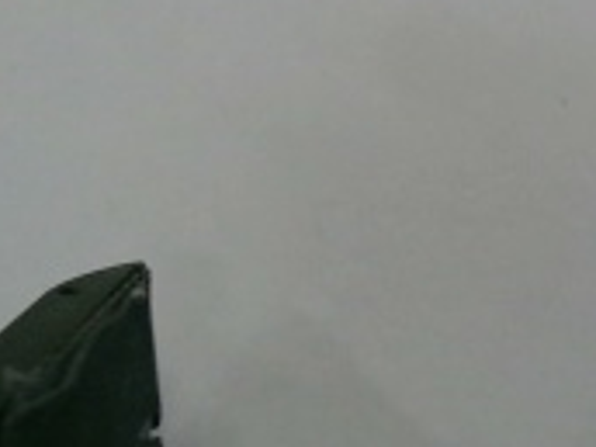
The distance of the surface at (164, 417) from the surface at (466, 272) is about 2.0 in.
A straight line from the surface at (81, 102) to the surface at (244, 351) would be 2.4 in long.
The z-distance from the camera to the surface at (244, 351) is 4.5 in.
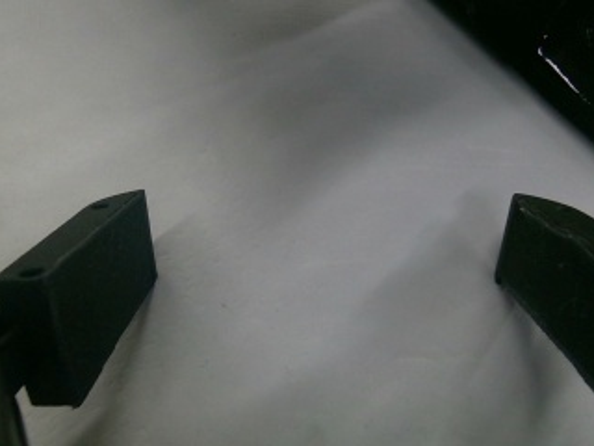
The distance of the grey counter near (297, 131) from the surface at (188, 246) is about 1.8 in.
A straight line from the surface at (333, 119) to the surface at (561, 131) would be 2.8 in long.
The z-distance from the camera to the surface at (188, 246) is 4.1 in.
